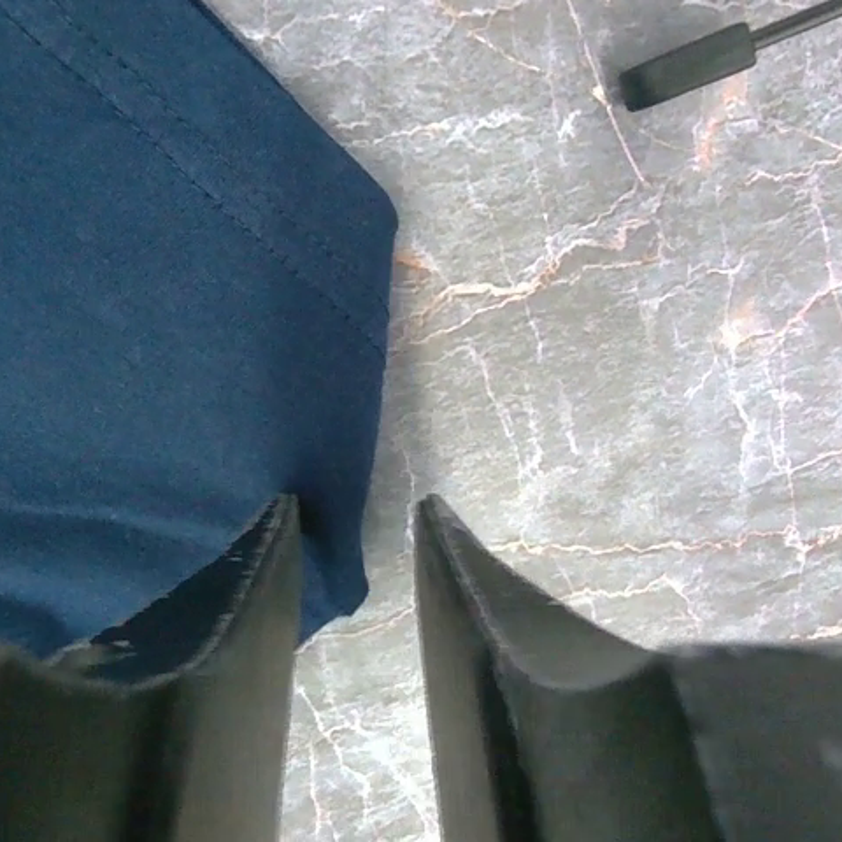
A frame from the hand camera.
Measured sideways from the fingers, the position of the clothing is 6 centimetres to the left.
